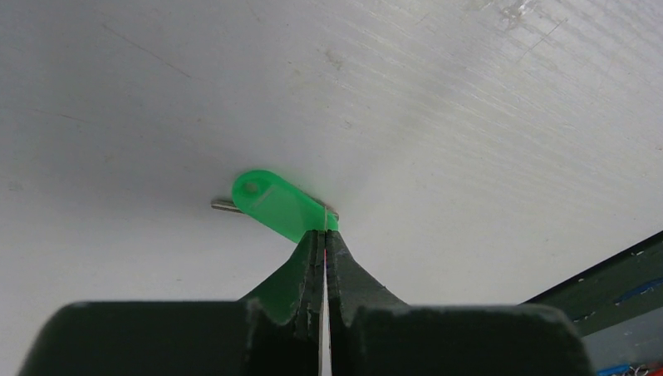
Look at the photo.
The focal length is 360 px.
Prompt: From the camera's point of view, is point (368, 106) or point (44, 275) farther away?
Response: That would be point (44, 275).

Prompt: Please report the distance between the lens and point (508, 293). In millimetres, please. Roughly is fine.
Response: Depth: 251 millimetres.

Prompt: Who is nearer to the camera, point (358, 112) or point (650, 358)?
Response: Closer: point (358, 112)

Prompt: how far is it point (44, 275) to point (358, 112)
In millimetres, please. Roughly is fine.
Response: Estimated: 169 millimetres.

